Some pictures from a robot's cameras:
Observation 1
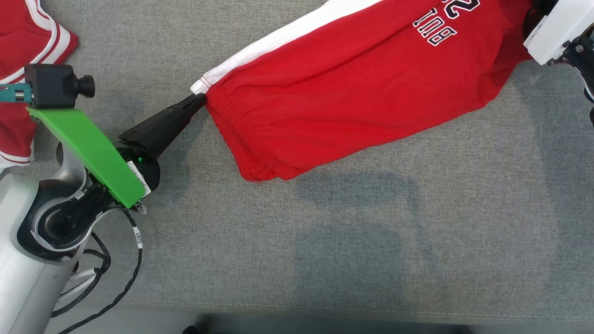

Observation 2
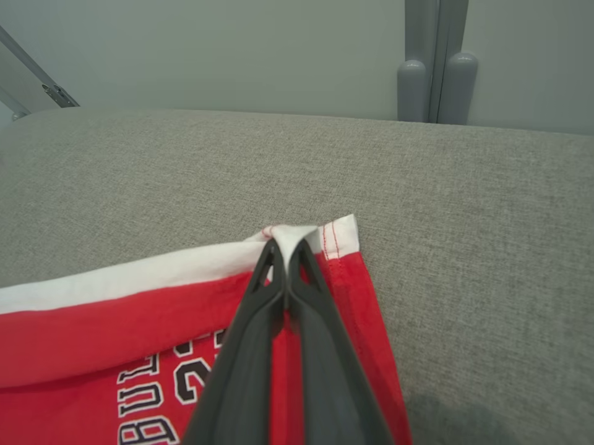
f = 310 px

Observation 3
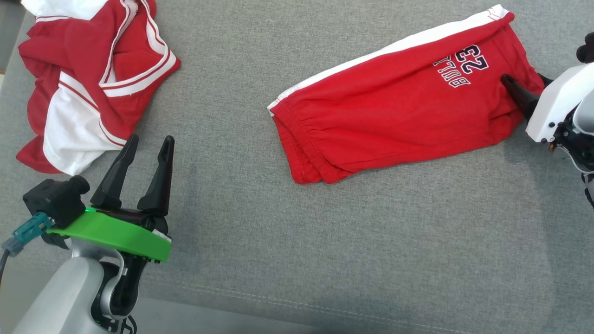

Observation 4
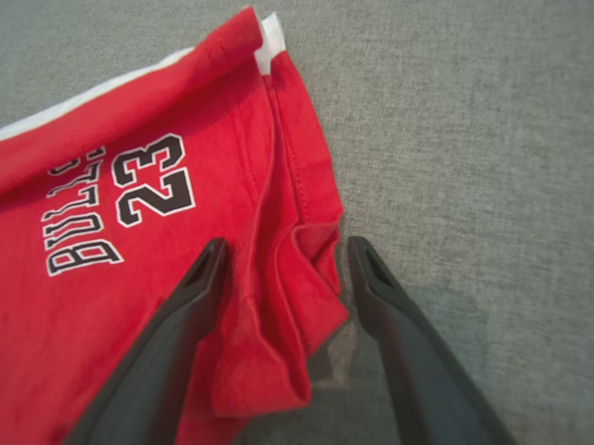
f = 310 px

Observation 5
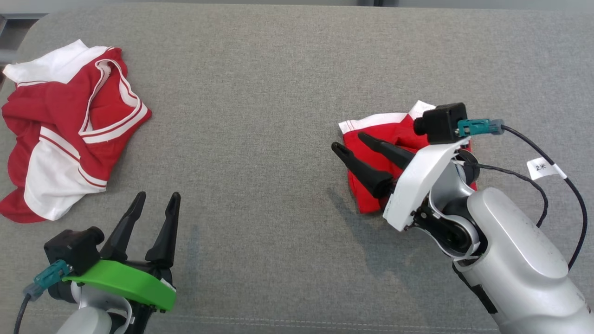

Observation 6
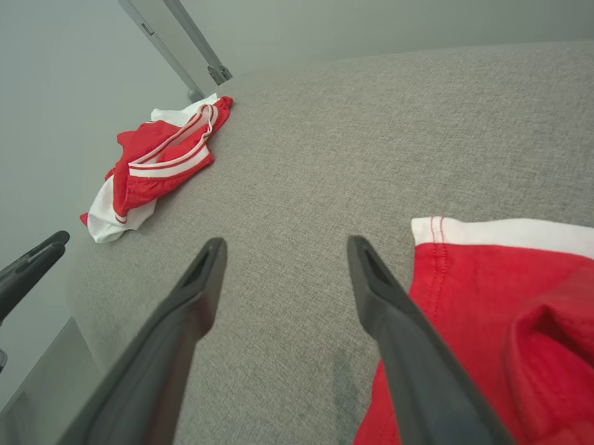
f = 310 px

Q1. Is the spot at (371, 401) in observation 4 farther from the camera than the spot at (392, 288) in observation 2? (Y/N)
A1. N

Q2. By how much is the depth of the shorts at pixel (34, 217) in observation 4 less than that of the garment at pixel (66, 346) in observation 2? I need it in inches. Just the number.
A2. 1.1

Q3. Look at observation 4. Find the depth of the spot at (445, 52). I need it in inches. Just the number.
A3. 4.2

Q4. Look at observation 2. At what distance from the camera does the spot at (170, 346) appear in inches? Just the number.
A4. 5.3

